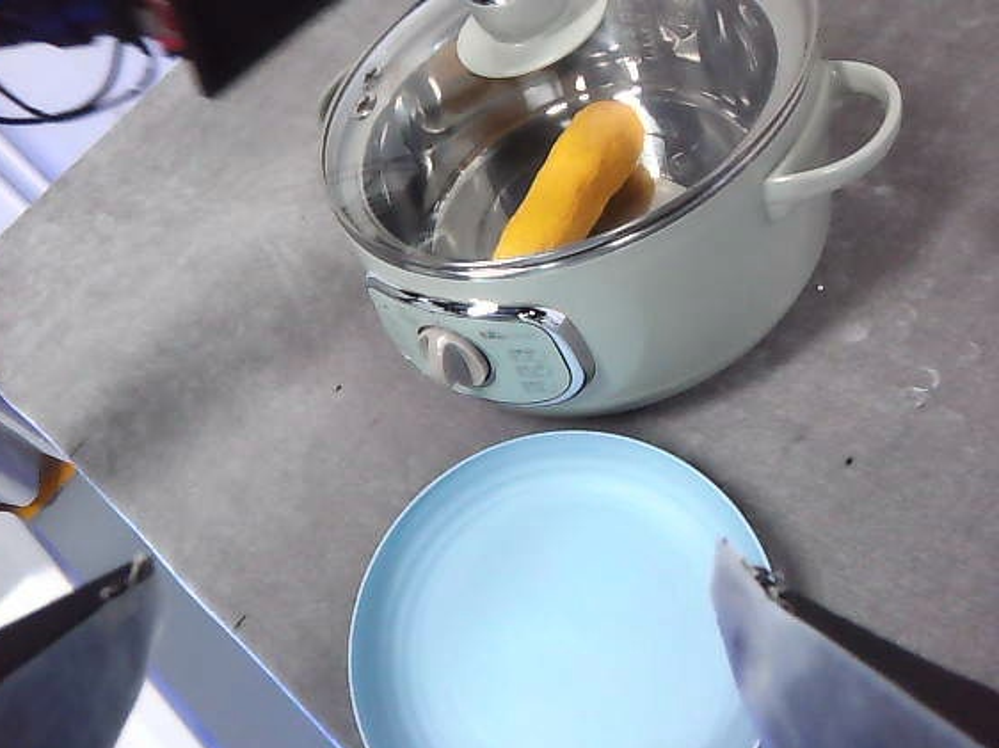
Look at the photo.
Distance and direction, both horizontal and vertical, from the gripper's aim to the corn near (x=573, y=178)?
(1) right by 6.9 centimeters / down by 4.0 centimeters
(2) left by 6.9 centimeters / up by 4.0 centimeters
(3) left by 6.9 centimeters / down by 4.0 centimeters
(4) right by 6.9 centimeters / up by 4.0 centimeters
4

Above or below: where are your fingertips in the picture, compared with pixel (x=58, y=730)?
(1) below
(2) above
2

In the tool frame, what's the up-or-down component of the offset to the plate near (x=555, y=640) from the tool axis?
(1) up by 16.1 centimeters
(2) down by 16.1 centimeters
2

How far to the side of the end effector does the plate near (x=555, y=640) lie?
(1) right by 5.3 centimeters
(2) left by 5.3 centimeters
1

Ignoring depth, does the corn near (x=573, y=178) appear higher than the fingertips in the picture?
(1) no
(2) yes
2

